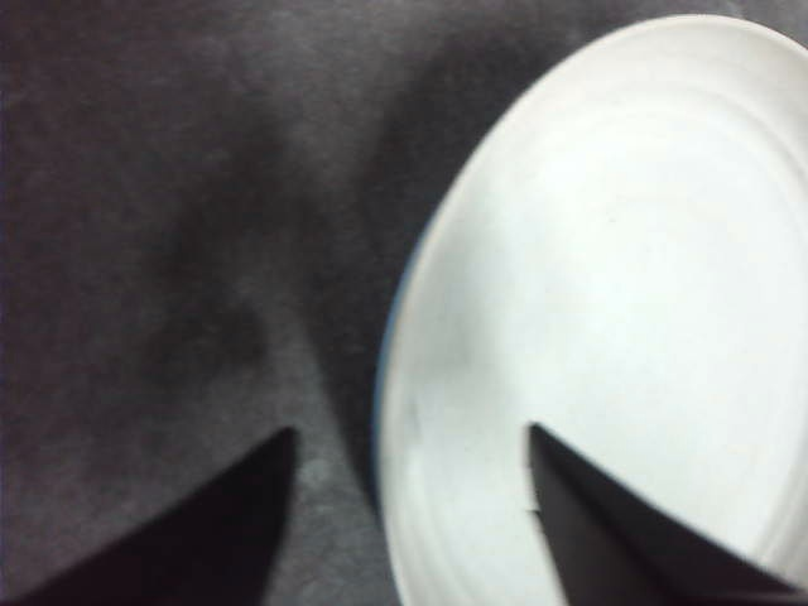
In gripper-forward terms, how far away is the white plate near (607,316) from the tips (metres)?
Around 0.033 metres forward.

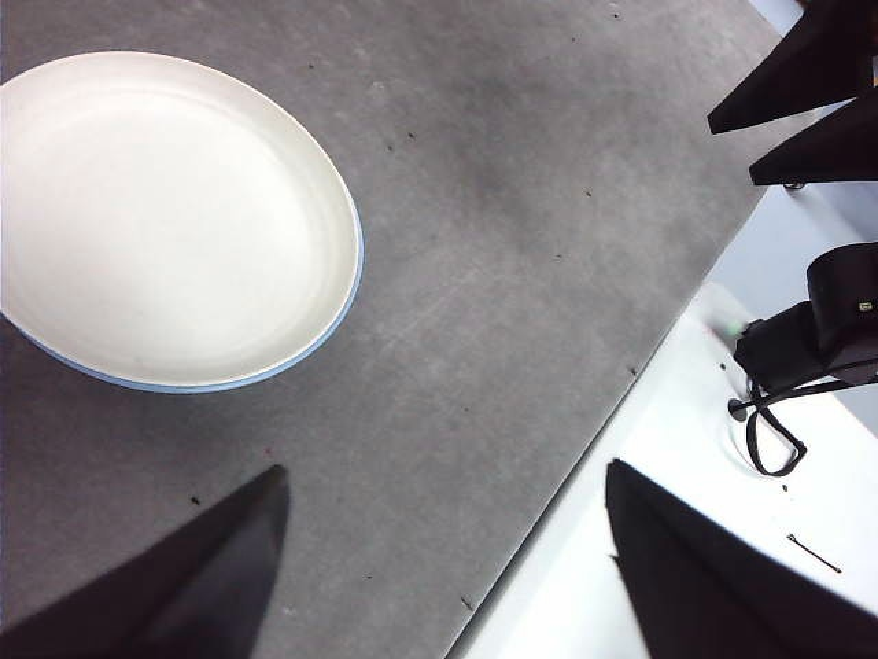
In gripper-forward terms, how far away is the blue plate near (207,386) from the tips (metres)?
Around 0.173 metres forward.

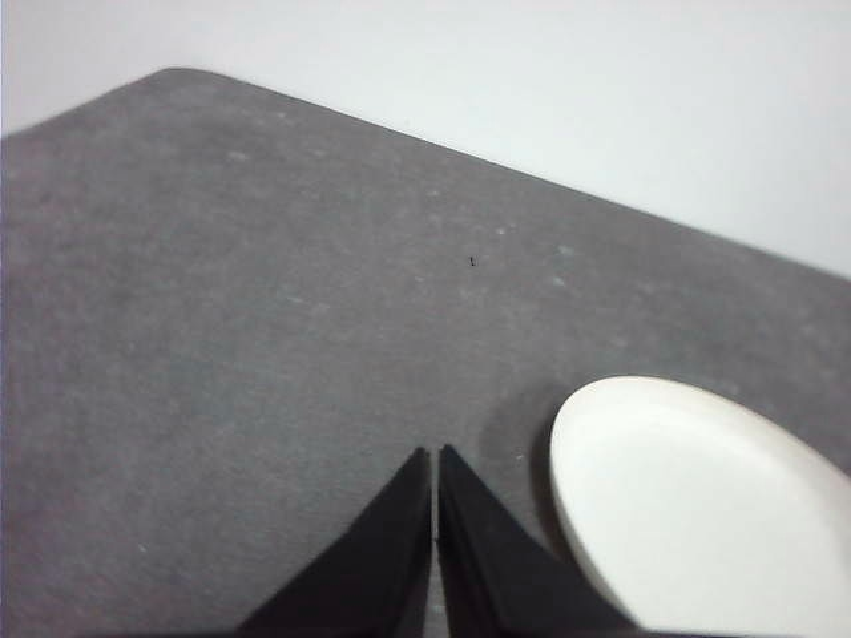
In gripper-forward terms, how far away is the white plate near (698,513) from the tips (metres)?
Around 0.158 metres forward.

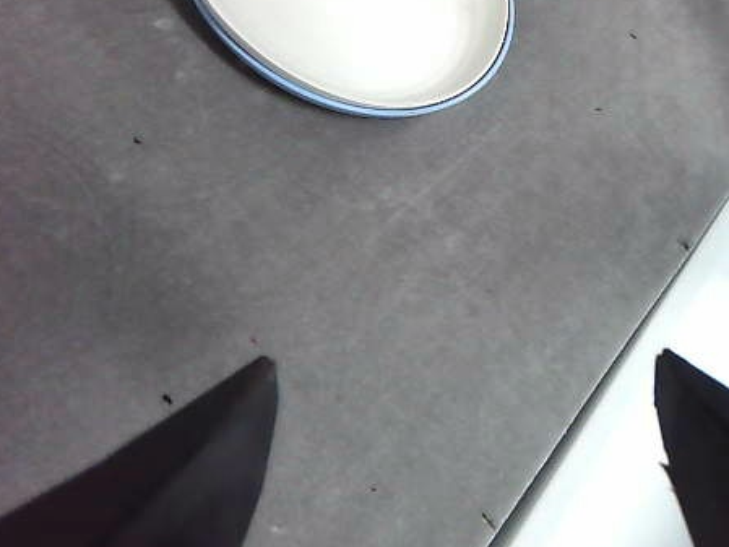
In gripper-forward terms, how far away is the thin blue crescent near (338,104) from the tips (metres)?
Around 0.278 metres forward.

